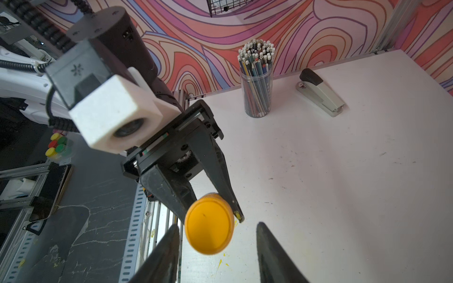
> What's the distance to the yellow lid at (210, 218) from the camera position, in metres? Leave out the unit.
0.106
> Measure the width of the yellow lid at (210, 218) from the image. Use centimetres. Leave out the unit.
3.4
